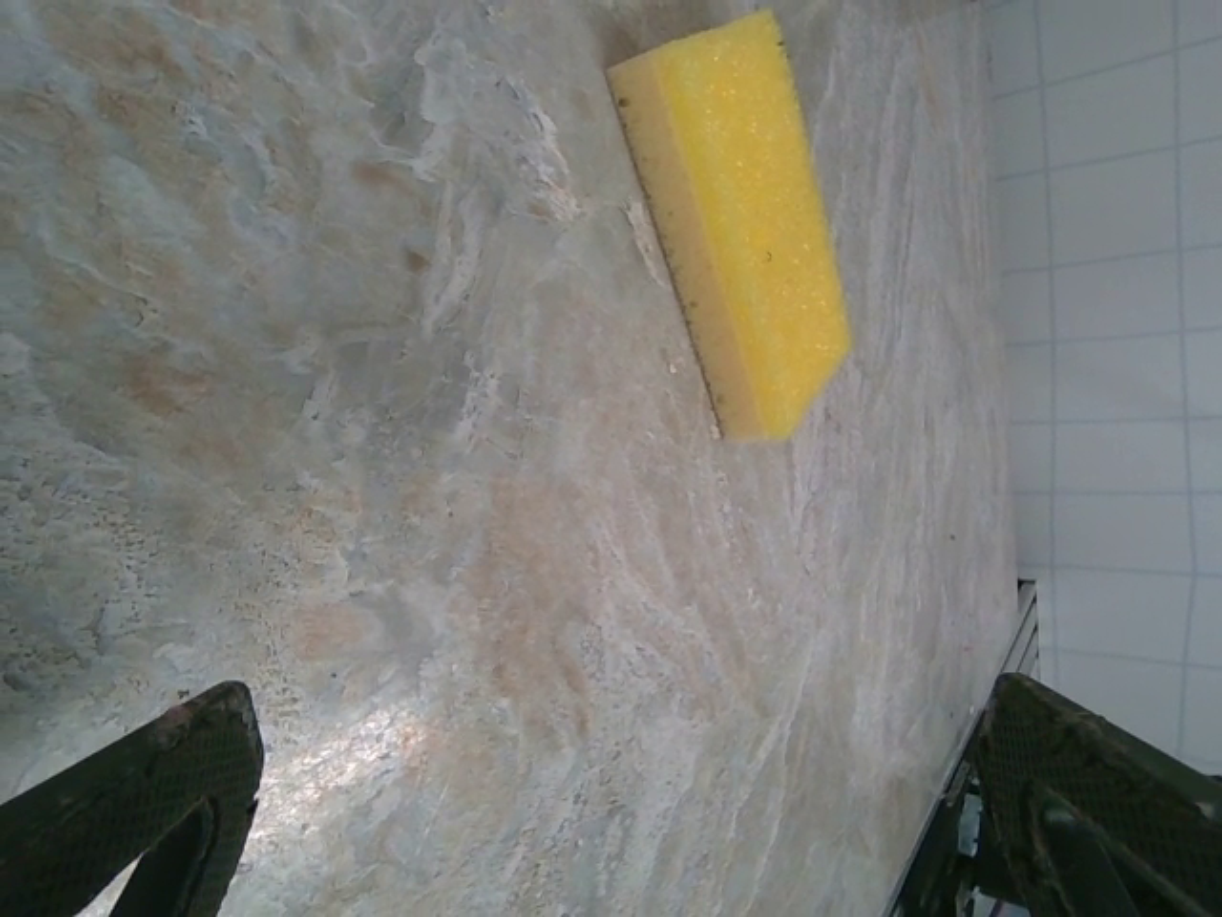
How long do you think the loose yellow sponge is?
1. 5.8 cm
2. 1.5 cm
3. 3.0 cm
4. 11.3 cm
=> 4. 11.3 cm
